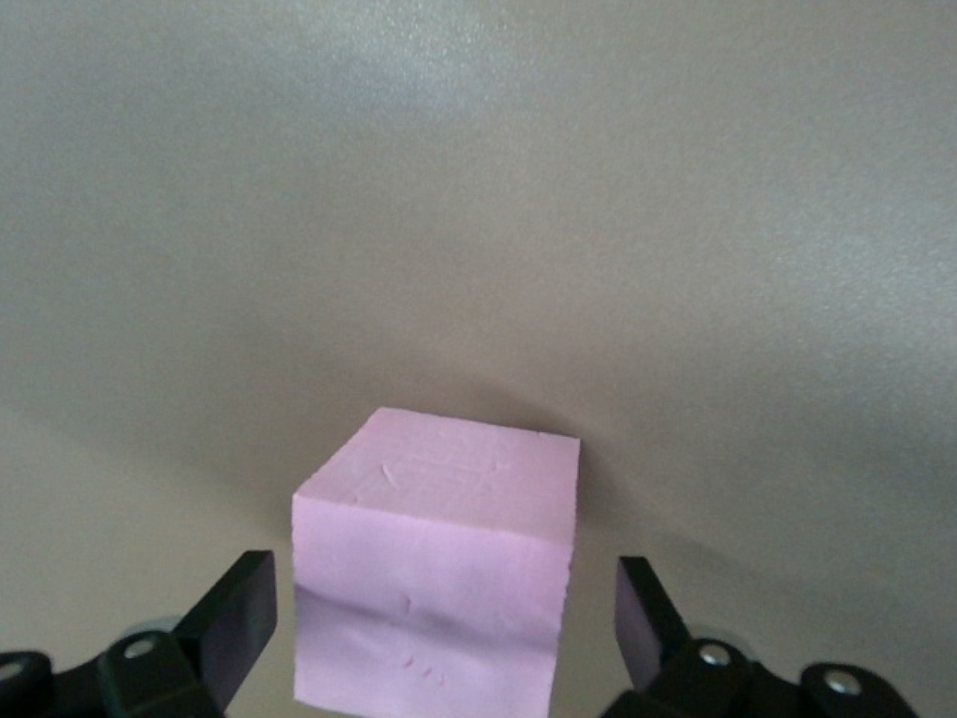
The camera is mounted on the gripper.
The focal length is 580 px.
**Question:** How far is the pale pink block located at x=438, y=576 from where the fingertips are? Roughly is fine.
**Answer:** 4 cm

